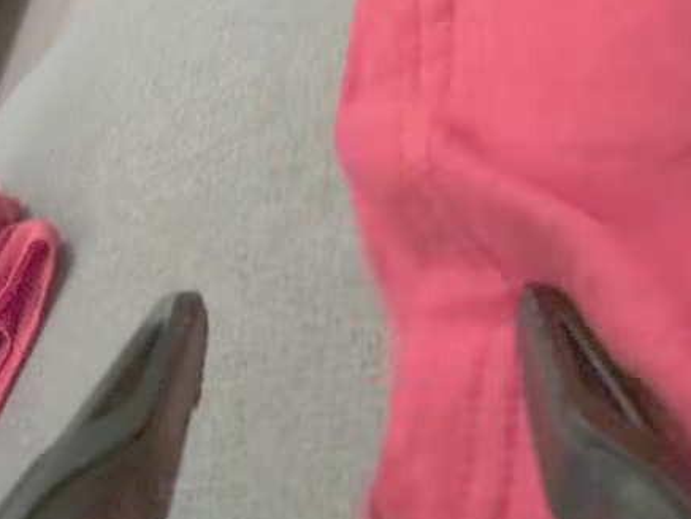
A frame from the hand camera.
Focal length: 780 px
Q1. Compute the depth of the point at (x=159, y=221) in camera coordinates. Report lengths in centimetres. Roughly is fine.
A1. 25 centimetres

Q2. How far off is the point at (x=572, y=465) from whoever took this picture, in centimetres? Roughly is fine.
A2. 8 centimetres

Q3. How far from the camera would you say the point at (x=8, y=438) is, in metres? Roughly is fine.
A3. 0.28 metres

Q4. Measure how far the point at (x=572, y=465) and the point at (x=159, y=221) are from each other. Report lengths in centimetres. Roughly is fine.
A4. 19 centimetres

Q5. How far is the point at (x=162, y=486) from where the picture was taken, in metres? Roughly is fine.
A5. 0.09 metres

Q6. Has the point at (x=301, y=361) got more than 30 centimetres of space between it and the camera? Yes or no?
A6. No

